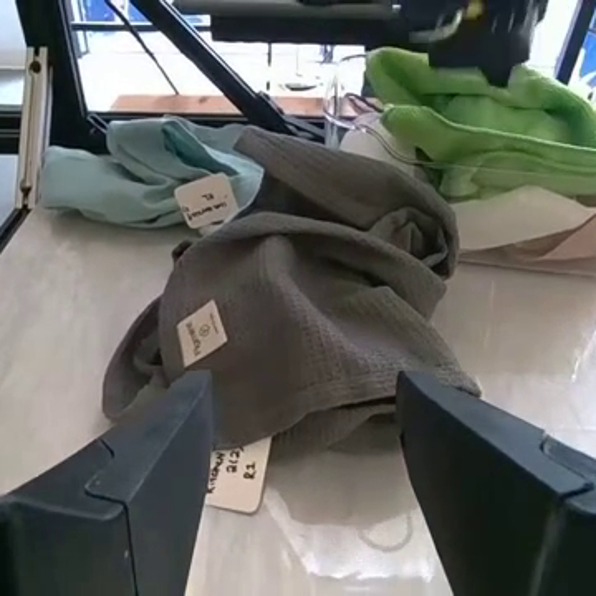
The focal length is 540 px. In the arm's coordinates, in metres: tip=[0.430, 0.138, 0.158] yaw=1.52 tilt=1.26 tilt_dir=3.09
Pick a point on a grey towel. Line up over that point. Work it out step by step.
Grey towel: at (290, 315)
Where the gripper would land: below the picture
Error right in the picture ~ 0.003 m
Error up in the picture ~ 0.130 m
Picture right, in the arm's axes = (cos(yaw), sin(yaw)) = (cos(1.52), sin(1.52)) = (0.051, 0.999)
Picture up, in the arm's axes = (-sin(yaw), cos(yaw)) = (-0.999, 0.051)
Move = error right * picture right + error up * picture up = 0.003 * (0.051, 0.999) + 0.130 * (-0.999, 0.051) = (-0.130, 0.010) m
Target = tip + move = (0.430, 0.138) + (-0.130, 0.010) = (0.300, 0.148) m
Distance to move = sqrt((-0.130)**2 + 0.010**2) = 0.130 m
Lined up before moving (within 0.02 m)? 0.130 >= 0.02, so no
